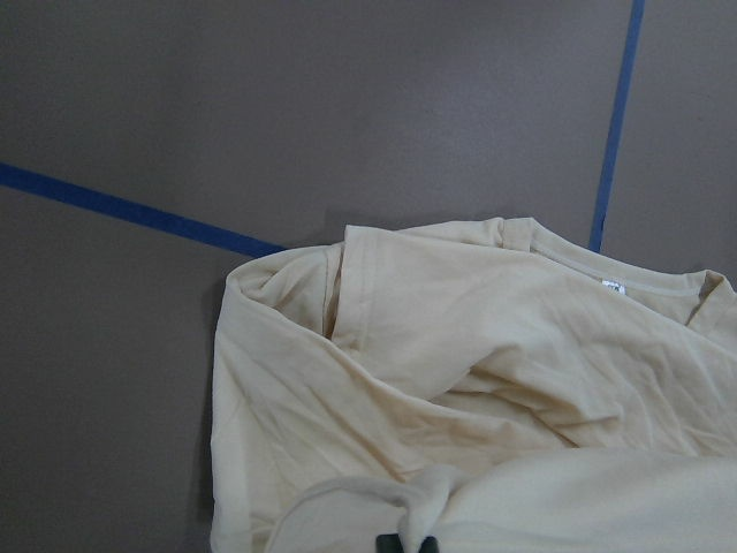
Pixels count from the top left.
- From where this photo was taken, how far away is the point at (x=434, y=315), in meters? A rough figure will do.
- About 0.32 meters.
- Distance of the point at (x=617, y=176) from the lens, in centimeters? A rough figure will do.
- 37 centimeters or so.
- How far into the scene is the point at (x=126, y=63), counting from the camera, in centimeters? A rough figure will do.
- The point at (x=126, y=63) sits about 27 centimeters away.
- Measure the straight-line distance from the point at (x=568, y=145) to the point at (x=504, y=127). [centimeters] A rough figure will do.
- Roughly 5 centimeters.
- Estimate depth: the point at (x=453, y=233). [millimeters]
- About 325 millimeters from the camera.
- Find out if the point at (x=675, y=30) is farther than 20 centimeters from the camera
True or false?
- True.
